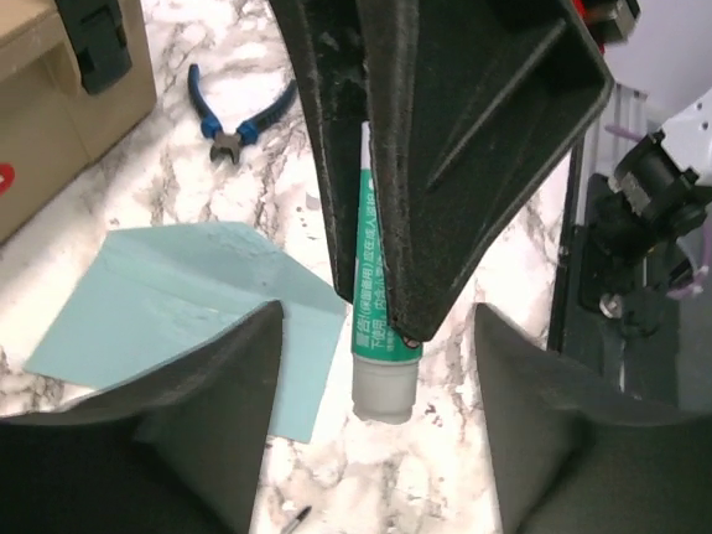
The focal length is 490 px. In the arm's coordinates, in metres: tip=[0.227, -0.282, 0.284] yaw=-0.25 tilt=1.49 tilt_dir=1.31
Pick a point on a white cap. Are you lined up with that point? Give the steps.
White cap: pixel (382, 383)
Spot straight below the gripper: (378, 314)
Error right in the image ≈ 0.000 m
Error up in the image ≈ -0.027 m
Image right, in the arm's axes = (cos(yaw), sin(yaw)) = (cos(-0.25), sin(-0.25)) = (0.969, -0.247)
Image up, in the arm's axes = (-sin(yaw), cos(yaw)) = (0.247, 0.969)
Move = error right × image right + error up × image up = 0.000 × (0.969, -0.247) + (-0.027) × (0.247, 0.969) = (-0.007, -0.026) m
Target = tip + move = (0.227, -0.282) + (-0.007, -0.026) = (0.220, -0.308) m
Distance to move = √((-0.007)² + (-0.026)²) = 0.027 m
Lined up (within 0.02 m)? 0.027 ≥ 0.02, so no
